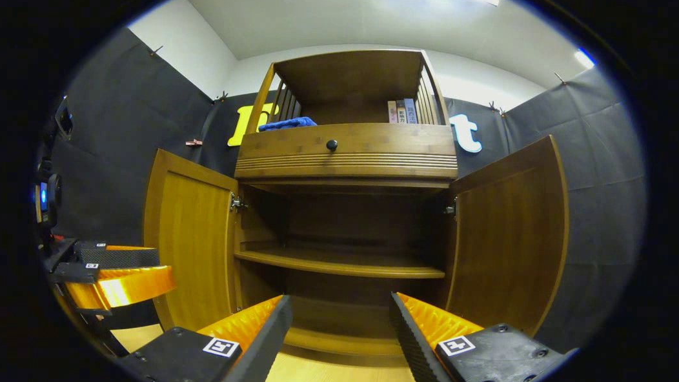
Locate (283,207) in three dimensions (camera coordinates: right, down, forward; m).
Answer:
(-0.234, 0.076, 0.830)

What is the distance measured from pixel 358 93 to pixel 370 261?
0.82 meters

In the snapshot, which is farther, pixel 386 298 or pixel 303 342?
pixel 386 298

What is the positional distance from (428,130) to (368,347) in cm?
67.9

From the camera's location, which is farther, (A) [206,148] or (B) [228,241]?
(A) [206,148]

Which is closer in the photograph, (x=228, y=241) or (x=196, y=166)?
(x=196, y=166)

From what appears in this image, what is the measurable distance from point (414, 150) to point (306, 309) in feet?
2.47

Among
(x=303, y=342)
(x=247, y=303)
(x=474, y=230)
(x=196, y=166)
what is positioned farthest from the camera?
(x=247, y=303)

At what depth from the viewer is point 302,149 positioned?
498 mm

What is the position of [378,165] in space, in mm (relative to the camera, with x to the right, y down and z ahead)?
(86, -64, 448)

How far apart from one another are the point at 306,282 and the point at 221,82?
242.7cm

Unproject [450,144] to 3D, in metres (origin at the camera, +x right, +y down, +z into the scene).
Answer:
(0.260, -0.126, 0.426)

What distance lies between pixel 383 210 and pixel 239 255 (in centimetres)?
57.0

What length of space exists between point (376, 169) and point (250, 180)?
32.9 cm

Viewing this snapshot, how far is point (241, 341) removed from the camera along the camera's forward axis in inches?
2.70

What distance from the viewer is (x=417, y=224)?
0.79 meters

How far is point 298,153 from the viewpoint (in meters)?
0.50

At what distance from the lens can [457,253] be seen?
34.8 centimetres

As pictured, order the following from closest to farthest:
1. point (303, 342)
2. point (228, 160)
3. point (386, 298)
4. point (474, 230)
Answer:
point (474, 230) → point (303, 342) → point (386, 298) → point (228, 160)

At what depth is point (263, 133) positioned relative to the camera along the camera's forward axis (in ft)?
1.77

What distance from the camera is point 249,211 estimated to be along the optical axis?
1.948 ft

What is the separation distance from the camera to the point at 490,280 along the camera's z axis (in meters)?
0.22

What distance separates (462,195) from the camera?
35.6 cm
